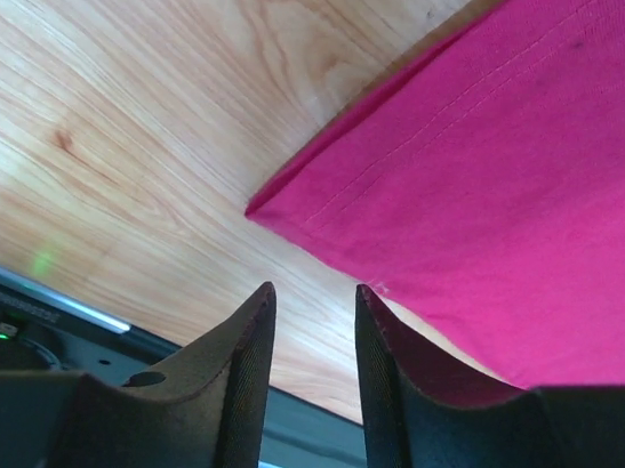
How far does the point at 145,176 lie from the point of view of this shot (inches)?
Estimated at 6 inches.
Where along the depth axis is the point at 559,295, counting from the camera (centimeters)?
Looks like 20 centimeters.
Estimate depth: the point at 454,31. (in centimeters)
It's 11 centimeters away.
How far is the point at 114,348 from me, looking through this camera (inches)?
Approximately 9 inches.
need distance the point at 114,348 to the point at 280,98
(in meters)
Approximately 0.18 meters.
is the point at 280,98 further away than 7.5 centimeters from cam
yes
